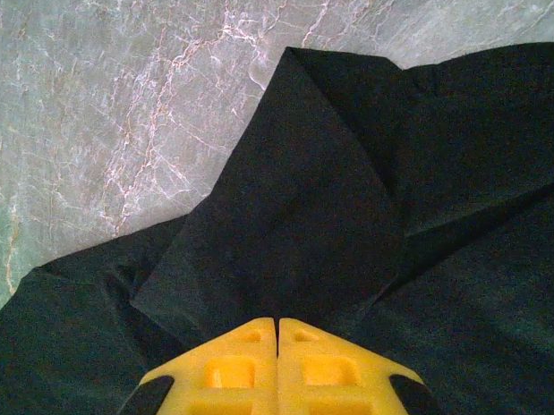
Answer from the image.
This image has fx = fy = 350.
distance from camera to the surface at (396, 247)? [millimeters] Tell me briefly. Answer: From where the picture was taken, the surface at (396, 247) is about 145 millimeters away.
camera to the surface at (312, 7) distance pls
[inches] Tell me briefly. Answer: In this image, the depth of the surface at (312, 7) is roughly 5.5 inches.
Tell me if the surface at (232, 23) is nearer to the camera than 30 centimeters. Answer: Yes
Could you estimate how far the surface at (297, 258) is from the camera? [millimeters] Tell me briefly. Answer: The distance between the lens and the surface at (297, 258) is 164 millimeters.
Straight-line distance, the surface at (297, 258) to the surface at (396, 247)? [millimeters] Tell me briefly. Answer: distance from the surface at (297, 258) to the surface at (396, 247) is roughly 45 millimeters
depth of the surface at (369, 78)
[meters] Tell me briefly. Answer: Measured from the camera, the surface at (369, 78) is 0.136 meters away.
